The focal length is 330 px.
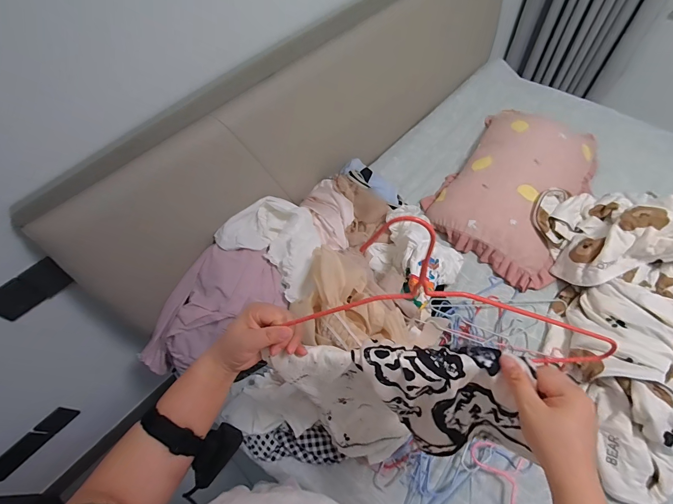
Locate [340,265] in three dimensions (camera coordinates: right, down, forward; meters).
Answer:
(0.011, 0.032, 0.775)

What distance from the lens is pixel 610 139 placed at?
1.356 m

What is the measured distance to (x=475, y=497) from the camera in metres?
0.734

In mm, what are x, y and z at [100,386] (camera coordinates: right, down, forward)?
(-817, 467, 1152)

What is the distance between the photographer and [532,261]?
1017 mm

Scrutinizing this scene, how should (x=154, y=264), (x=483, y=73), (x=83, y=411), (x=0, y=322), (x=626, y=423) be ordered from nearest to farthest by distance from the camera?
(x=626, y=423)
(x=0, y=322)
(x=154, y=264)
(x=83, y=411)
(x=483, y=73)

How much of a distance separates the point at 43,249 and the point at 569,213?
1419mm

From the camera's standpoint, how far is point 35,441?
1.078m

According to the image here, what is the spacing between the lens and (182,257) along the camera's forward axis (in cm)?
109.2

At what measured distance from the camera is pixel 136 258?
974mm

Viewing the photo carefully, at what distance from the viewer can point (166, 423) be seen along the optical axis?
0.389m

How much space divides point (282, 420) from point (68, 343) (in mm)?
713

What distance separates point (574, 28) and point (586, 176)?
124.0 centimetres

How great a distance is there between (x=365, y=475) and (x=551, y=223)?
0.883m

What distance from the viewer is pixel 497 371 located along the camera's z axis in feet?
1.248

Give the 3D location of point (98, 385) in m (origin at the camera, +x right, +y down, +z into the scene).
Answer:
(-0.820, 0.459, 1.145)

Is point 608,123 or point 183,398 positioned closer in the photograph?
point 183,398

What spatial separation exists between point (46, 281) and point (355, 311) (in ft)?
2.529

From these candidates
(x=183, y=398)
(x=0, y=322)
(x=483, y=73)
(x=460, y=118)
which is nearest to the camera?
(x=183, y=398)

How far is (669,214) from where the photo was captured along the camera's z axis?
0.855 meters

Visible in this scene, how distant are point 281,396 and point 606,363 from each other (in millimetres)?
764

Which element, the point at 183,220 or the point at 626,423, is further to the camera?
the point at 183,220

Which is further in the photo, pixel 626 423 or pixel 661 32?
pixel 661 32
